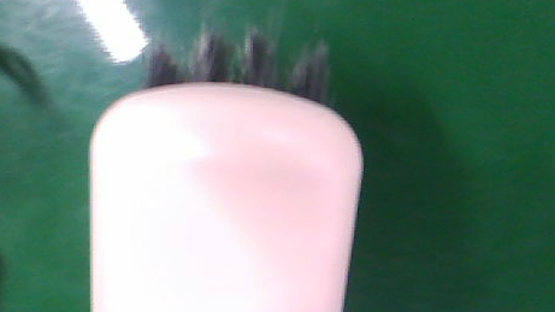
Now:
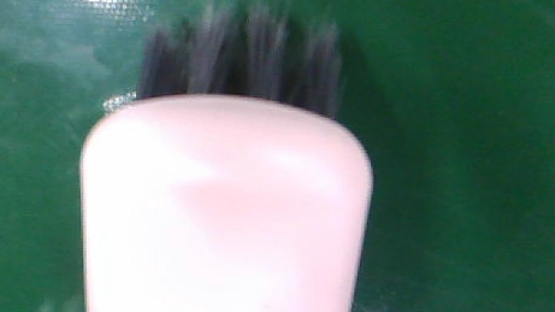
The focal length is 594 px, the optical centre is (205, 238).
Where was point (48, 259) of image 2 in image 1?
hidden
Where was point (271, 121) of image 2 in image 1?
moved
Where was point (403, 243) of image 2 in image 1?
[422, 77]
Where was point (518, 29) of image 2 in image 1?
out of view
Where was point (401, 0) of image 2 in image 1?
out of view
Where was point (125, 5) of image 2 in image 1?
out of view
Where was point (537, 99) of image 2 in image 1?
out of view
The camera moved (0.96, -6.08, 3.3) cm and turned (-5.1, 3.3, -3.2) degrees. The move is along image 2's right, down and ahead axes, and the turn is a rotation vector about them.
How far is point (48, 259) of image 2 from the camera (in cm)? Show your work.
Same point in image 1: hidden, so can't triangulate
Depth by eye ≈ 15.3 cm
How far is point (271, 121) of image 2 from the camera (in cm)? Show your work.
Same point in image 1: it moved, so can't triangulate
Depth by eye ≈ 8.6 cm
